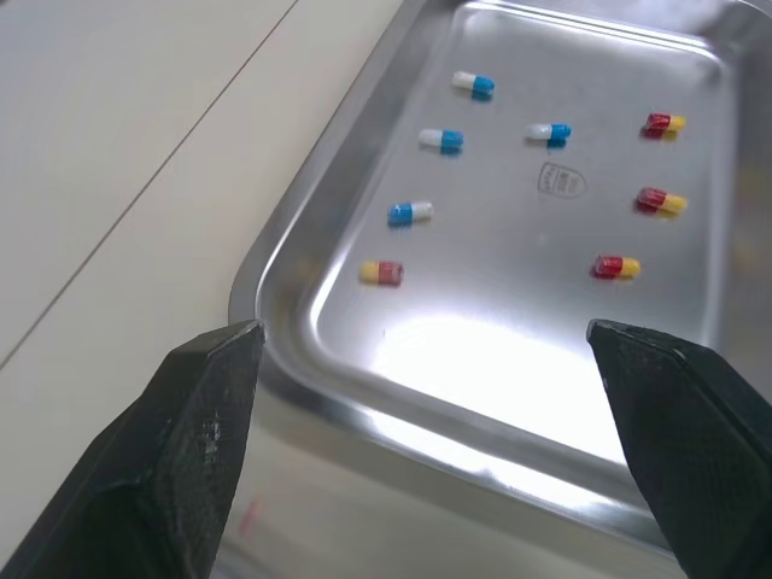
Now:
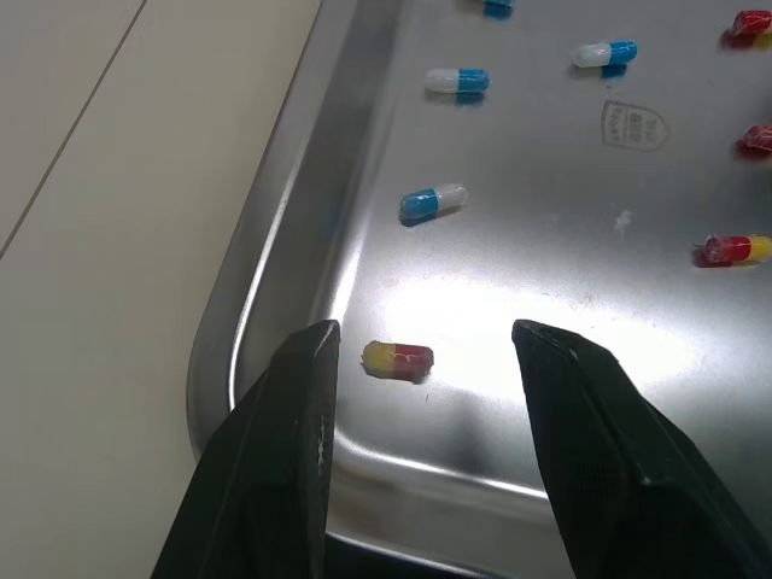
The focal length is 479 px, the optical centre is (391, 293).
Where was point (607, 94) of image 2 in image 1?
[547, 158]
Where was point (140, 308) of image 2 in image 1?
[202, 260]
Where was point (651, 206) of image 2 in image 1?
[564, 235]
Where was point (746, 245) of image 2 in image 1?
[619, 262]
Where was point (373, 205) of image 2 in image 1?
[369, 213]
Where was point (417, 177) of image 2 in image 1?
[403, 197]
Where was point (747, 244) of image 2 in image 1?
[620, 262]
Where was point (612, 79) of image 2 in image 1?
[553, 149]
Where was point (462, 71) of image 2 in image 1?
[445, 132]
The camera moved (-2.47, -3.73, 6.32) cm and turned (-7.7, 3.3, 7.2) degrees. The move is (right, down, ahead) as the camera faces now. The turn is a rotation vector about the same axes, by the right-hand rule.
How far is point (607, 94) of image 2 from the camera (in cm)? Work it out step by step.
In image 1: (547, 158)
Lens distortion: small
Without the rotation = (547, 158) rotated by (7.7, -3.3, -7.2) degrees = (501, 71)
Disparity in x = 501 − 607 = -106 px
Pixels from centre = 501 − 391 = 110 px
Depth = (focal length × move right − pixels from centre × move ahead) ÷ disparity = (479 × (-2.47) − 110 × 6.32) ÷ (-106) = (-1183.13 − 695.2) ÷ (-106) = -1878.33 ÷ (-106) = 17.7 cm
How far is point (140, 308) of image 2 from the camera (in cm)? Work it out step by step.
In image 1: (202, 260)
Lens distortion: small
Without the rotation = (202, 260) rotated by (7.7, -3.3, -7.2) degrees = (159, 220)
Disparity in y = 220 − 308 = -88 px
Pixels from centre = 220 − 293 = -73 px
Depth = (focal length × move down − pixels from centre × move ahead) ÷ disparity = (479 × (-3.73) − (-73) × 6.32) ÷ (-88) = (-1786.67 − (-461.36)) ÷ (-88) = -1325.31 ÷ (-88) = 15.1 cm
